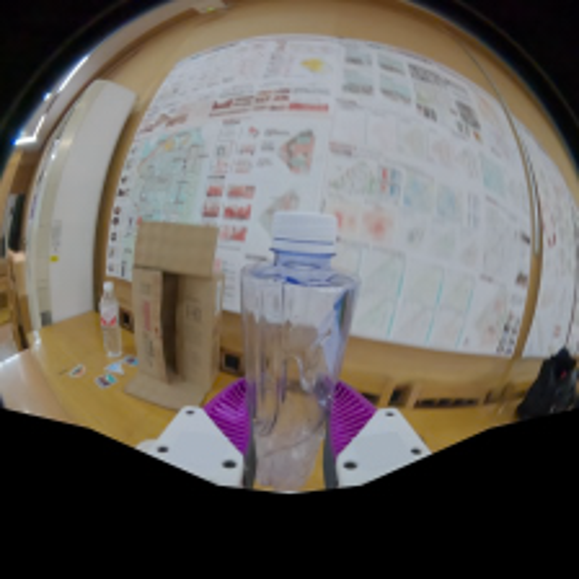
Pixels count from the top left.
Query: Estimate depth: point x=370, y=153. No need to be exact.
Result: 20 in.
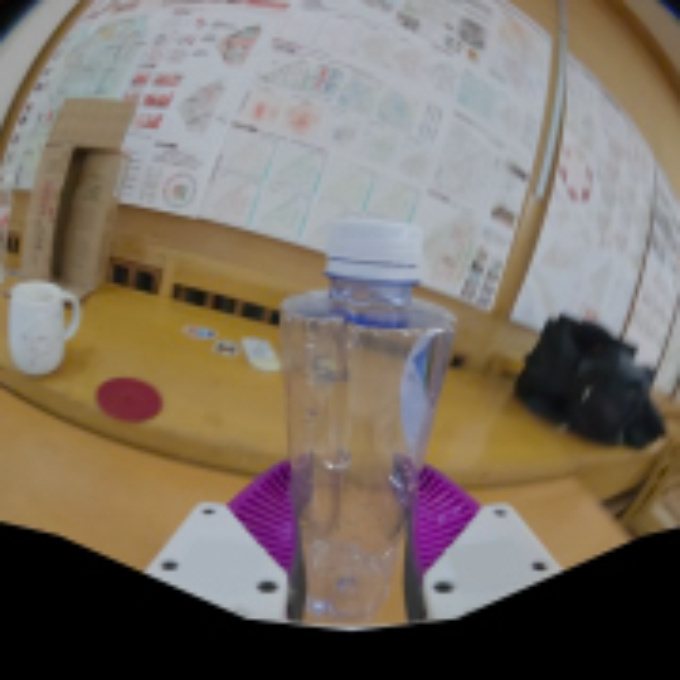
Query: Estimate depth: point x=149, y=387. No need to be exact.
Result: 14 in.
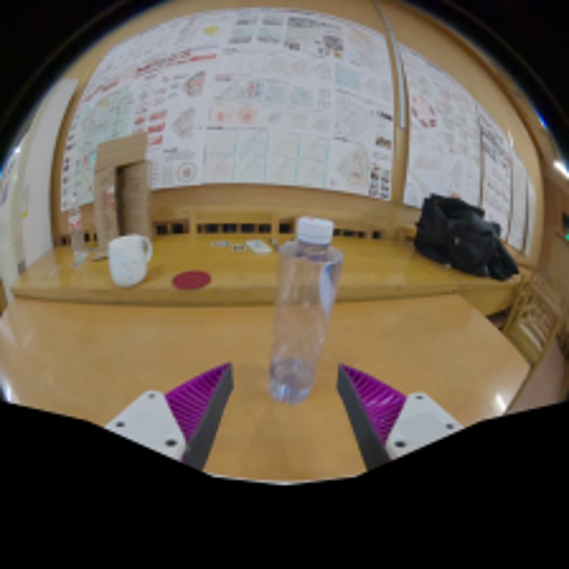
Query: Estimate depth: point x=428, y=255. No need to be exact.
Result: 31 in.
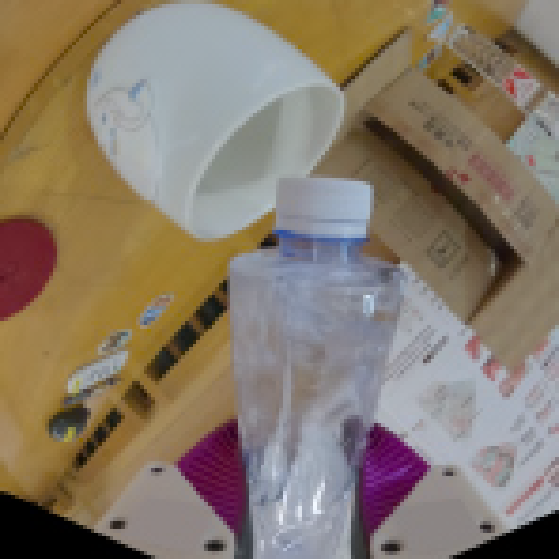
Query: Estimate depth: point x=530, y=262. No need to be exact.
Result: 13 in.
